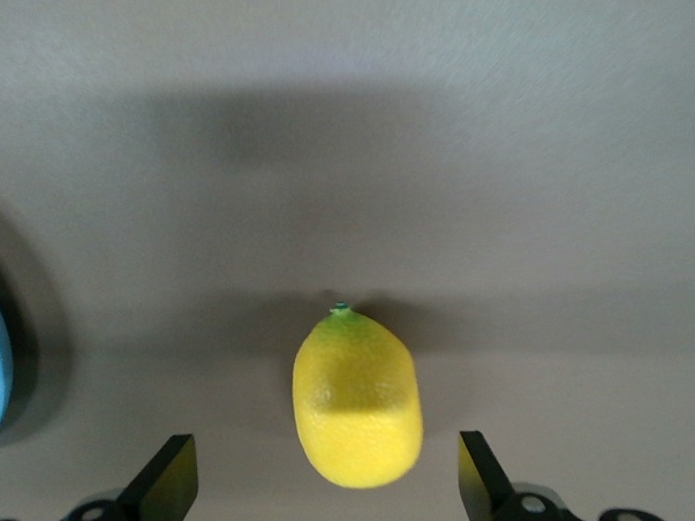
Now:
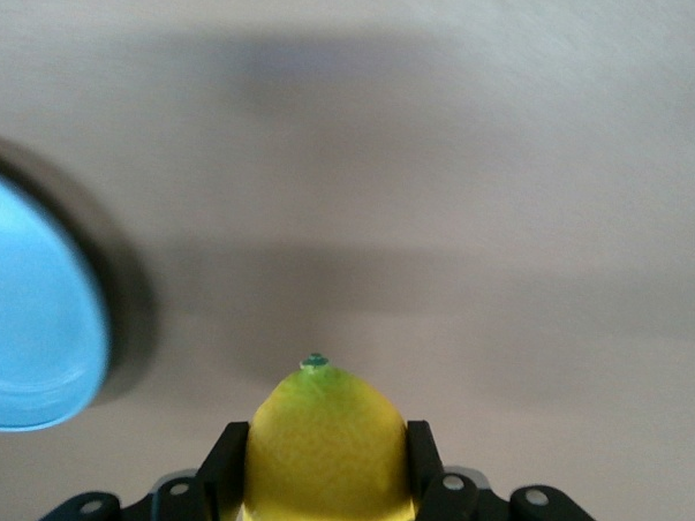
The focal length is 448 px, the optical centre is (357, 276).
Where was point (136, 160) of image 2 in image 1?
[18, 149]
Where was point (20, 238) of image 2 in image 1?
out of view
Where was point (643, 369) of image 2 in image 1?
[613, 341]
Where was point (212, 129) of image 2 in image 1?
[96, 105]
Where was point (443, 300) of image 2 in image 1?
[377, 280]
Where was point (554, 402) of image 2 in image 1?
[521, 391]
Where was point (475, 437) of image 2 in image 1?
[438, 440]
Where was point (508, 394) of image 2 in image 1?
[468, 386]
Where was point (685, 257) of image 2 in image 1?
[639, 204]
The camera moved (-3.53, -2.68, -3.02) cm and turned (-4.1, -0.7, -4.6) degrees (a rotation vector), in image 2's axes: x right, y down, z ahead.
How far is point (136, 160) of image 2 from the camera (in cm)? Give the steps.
Same point in image 1: (18, 149)
Lens distortion: small
With the camera's turn undone = (18, 149) rotated by (4.1, 0.7, 4.6) degrees = (31, 88)
Parallax in x = 31 − 136 = -105 px
Pixels from centre = 31 − 357 = -326 px
Depth = (focal length × move right − pixels from centre × move ahead) ÷ parallax = (448 × (-3.53) − (-326) × (-3.02)) ÷ (-105) = (-1581.44 − 984.52) ÷ (-105) = -2565.96 ÷ (-105) = 24.4 cm
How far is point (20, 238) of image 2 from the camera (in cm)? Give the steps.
Same point in image 1: out of view, so can't triangulate
Depth by eye ≈ 25.8 cm
